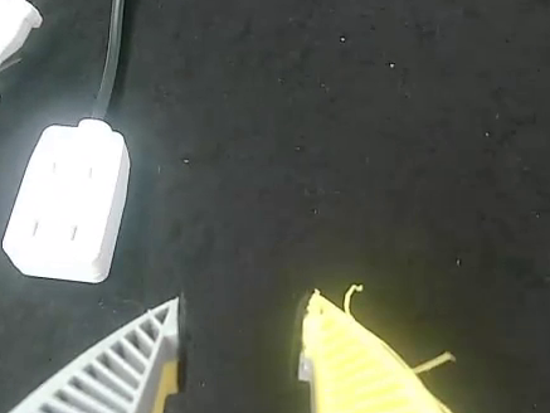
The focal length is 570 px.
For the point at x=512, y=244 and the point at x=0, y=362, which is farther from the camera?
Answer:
point at x=512, y=244
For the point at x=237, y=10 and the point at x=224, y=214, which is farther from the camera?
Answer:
point at x=237, y=10
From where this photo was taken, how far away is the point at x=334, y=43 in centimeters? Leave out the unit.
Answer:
24
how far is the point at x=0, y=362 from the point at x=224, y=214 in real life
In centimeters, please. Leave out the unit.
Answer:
9
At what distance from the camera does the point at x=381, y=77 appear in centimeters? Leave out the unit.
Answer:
23
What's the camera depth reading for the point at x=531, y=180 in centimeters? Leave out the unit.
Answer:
22
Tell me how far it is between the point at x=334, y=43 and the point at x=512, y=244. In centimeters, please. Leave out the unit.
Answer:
10
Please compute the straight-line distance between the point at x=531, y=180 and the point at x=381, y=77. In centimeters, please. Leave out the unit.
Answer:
7
